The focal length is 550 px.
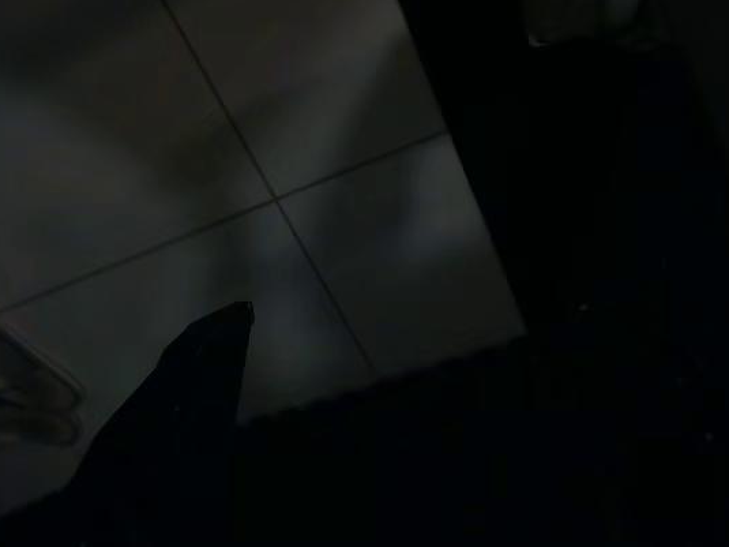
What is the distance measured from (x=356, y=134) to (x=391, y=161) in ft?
0.169

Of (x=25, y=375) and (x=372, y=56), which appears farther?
(x=25, y=375)

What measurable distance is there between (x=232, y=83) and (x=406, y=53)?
0.623 feet

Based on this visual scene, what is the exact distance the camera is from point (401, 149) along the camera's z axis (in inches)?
24.37

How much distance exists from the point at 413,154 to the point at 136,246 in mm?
376

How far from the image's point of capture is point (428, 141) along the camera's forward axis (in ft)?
1.994

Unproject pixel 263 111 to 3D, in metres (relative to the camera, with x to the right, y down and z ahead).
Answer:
(-0.112, -0.180, 0.605)

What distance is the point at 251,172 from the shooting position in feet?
2.116

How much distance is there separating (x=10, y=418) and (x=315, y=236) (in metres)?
0.559

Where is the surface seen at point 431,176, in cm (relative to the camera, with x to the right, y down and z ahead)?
(7.9, -11.3, 63.9)

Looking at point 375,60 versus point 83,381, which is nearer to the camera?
point 375,60

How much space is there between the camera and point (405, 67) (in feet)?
1.872

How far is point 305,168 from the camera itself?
2.109 ft

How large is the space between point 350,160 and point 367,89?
0.085 m

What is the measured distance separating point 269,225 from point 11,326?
0.409 m

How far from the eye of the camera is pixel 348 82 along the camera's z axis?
1.907 feet

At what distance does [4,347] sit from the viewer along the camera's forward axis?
0.788m

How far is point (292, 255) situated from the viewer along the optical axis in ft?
2.332

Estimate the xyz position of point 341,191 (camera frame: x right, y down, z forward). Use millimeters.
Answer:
(-27, -98, 657)

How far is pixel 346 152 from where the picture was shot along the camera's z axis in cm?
62.8

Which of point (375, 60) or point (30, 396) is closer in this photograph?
point (375, 60)
